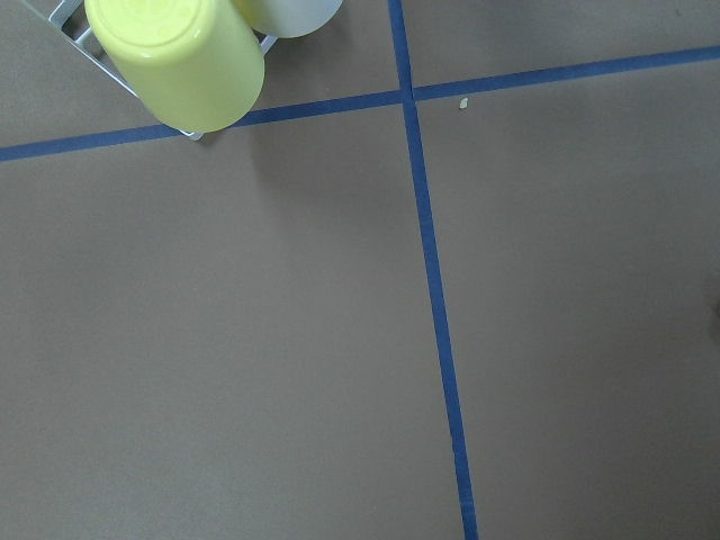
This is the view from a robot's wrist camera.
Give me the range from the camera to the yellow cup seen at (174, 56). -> 226 millimeters.
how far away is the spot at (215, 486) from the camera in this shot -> I'd estimate 383 millimeters.
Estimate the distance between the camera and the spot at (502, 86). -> Looks like 381 millimeters.
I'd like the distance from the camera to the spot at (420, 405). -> Roughly 383 millimeters from the viewpoint.
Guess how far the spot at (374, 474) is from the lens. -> The spot at (374, 474) sits about 383 millimeters away.
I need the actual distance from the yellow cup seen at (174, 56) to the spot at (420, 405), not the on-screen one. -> I'd say 276 millimeters.
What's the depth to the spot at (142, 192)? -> 381 millimeters.
